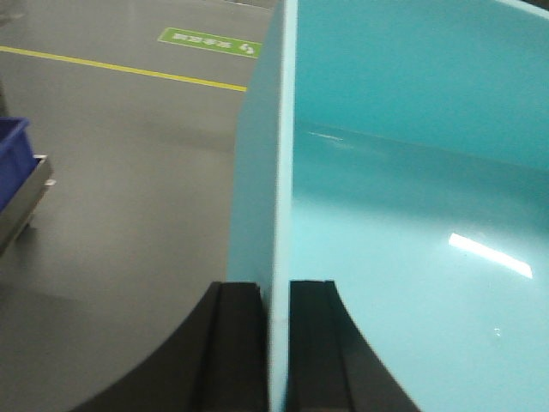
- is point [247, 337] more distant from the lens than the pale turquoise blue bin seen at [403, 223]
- no
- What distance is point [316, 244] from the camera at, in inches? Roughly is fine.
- 9 inches
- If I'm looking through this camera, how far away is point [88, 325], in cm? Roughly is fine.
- 123 centimetres
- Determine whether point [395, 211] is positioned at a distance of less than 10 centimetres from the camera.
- no
